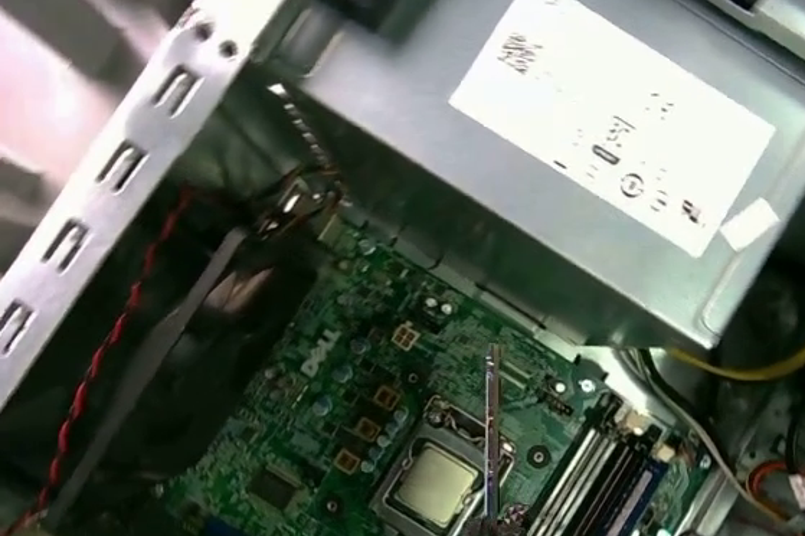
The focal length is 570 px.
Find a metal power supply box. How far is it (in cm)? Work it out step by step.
Pixel: (581, 139)
Edge pixels: (385, 26), (770, 245)
Span in pixels = √((770 − 385)² + (245 − 26)²) = 443 px
Physical span ≈ 11.8 cm
Depth = focal length × physical span ÷ span in pixels = 570 × 11.8 ÷ 443 = 15.2 cm
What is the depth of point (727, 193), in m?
0.152
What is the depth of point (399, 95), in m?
0.150
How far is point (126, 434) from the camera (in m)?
0.161
